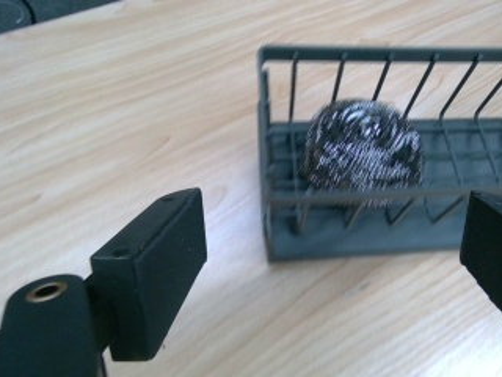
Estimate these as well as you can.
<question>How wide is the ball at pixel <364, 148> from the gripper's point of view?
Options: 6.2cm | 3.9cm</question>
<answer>6.2cm</answer>
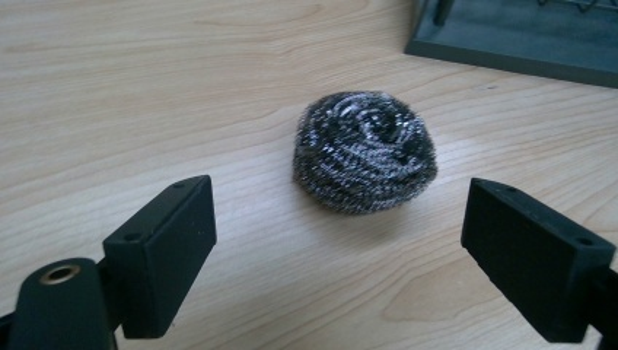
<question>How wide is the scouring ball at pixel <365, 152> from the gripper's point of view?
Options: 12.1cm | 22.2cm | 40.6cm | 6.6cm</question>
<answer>6.6cm</answer>
